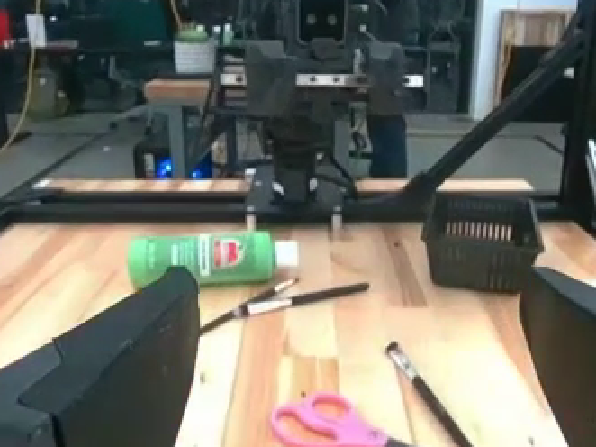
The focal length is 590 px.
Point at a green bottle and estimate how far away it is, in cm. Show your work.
Pixel: (229, 258)
Opposite edges: (128, 263), (297, 255)
Span in the image = sqrt((297 - 128)^2 + (263 - 255)^2) = 169 px
Actual span: about 16.3 cm
Distance from the camera = focal length * actual span / span in the image = 590 * 16.3 / 169 = 56.9 cm
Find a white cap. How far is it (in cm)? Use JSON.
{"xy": [285, 246], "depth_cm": 58.8}
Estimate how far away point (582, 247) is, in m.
0.660
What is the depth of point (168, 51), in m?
3.595
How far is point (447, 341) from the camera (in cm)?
48.0
